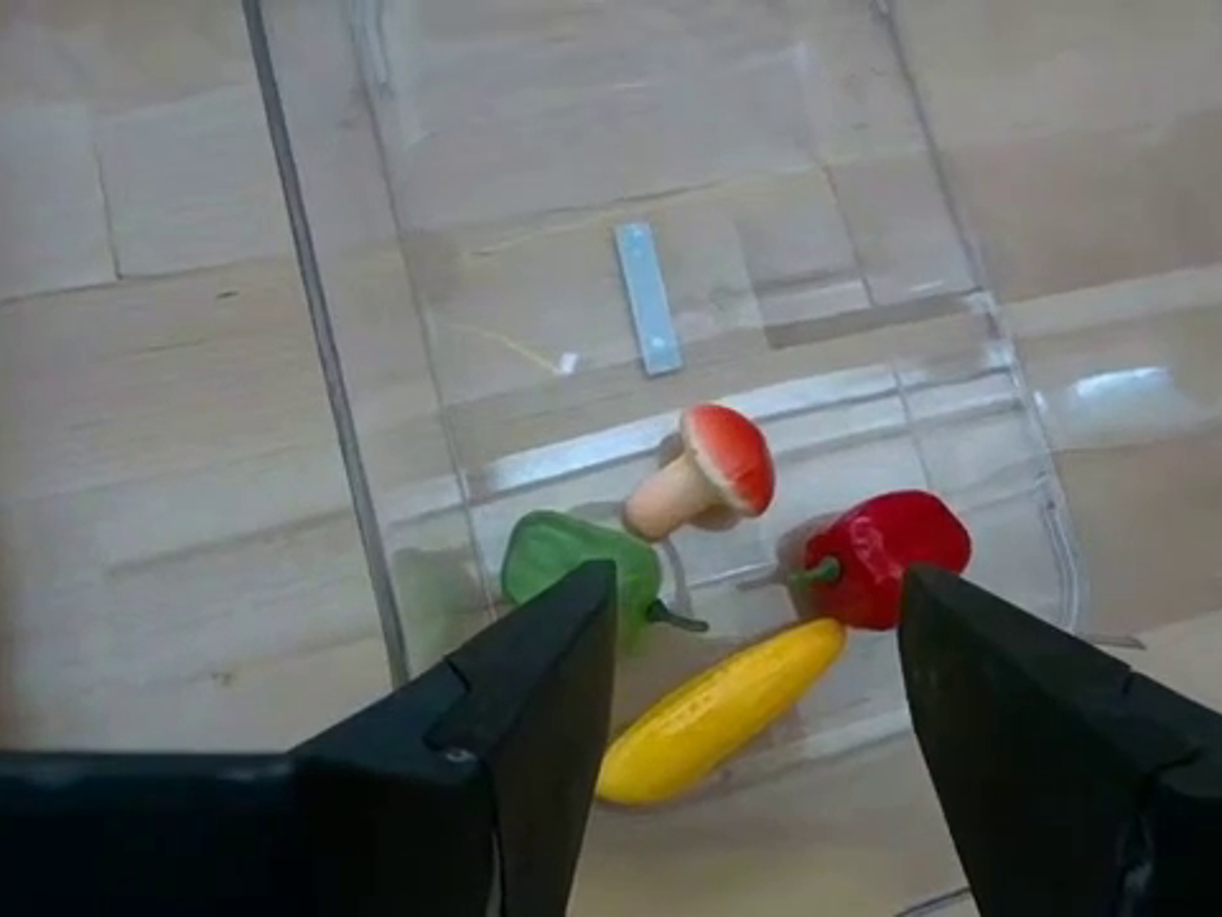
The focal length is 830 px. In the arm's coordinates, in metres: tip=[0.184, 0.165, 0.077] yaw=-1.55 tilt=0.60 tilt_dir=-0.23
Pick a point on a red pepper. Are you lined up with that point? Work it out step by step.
Red pepper: pixel (884, 554)
Spot straight below the gripper: (652, 633)
Gap right in the image ≈ 0.049 m
Gap up in the image ≈ 0.017 m
Image right, in the arm's axes = (cos(yaw), sin(yaw)) = (cos(-1.55), sin(-1.55)) = (0.021, -1.000)
Image up, in the arm's axes = (-sin(yaw), cos(yaw)) = (1.000, 0.021)
Move = gap right × image right + gap up × image up = 0.049 × (0.021, -1.000) + 0.017 × (1.000, 0.021) = (0.018, -0.049) m
Target = tip + move = (0.184, 0.165) + (0.018, -0.049) = (0.202, 0.116) m
Length of the move = √(0.018² + (-0.049)²) = 0.052 m
Lined up (within 0.02 m)? 0.052 ≥ 0.02, so no
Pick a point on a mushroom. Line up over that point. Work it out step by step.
Mushroom: pixel (703, 469)
Spot straight below the gripper: (652, 633)
Gap right in the image ≈ 0.009 m
Gap up in the image ≈ 0.036 m
Image right, in the arm's axes = (cos(yaw), sin(yaw)) = (cos(-1.55), sin(-1.55)) = (0.021, -1.000)
Image up, in the arm's axes = (-sin(yaw), cos(yaw)) = (1.000, 0.021)
Move = gap right × image right + gap up × image up = 0.009 × (0.021, -1.000) + 0.036 × (1.000, 0.021) = (0.036, -0.008) m
Target = tip + move = (0.184, 0.165) + (0.036, -0.008) = (0.220, 0.157) m
Length of the move = √(0.036² + (-0.008)²) = 0.037 m
Already lined up (within 0.02 m)? 0.037 ≥ 0.02, so no
